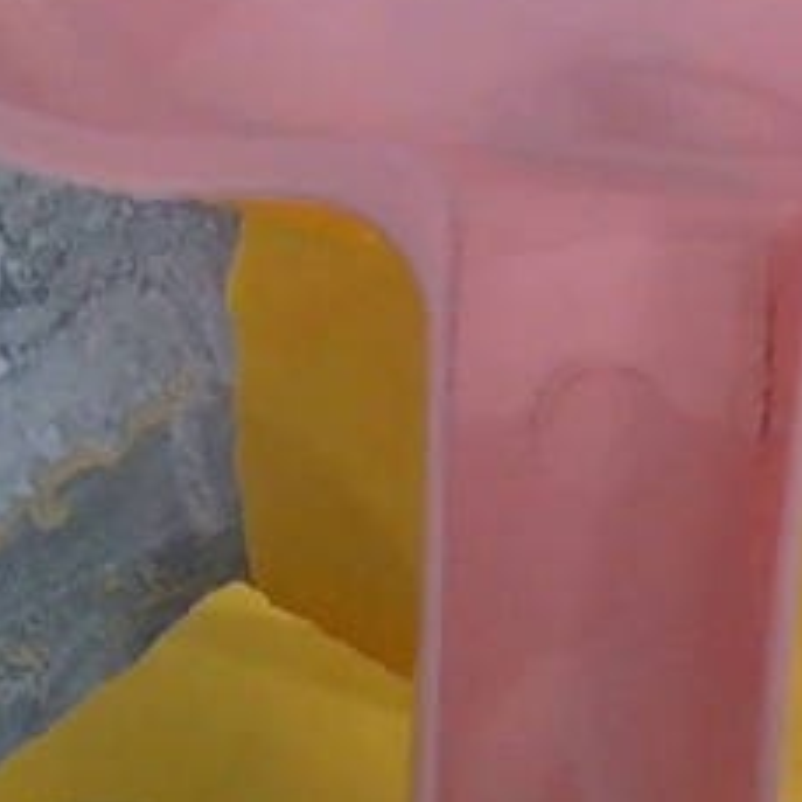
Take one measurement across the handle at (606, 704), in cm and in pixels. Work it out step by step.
Real size: about 2.4 cm
Edges: (419, 695), (779, 714)
Size in the image = sqrt((779 - 419)^2 + (714 - 695)^2) = 361 px
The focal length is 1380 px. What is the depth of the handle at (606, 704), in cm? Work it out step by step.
Distance from the camera = focal length * real size / size in the image = 1380 * 2.4 / 361 = 9.2 cm
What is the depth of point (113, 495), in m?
0.125
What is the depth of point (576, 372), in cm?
9.1
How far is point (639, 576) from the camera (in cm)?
9.1
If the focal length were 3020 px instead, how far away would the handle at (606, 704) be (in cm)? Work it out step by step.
Distance from the camera = focal length * real size / size in the image = 3020 * 2.4 / 361 = 20.1 cm
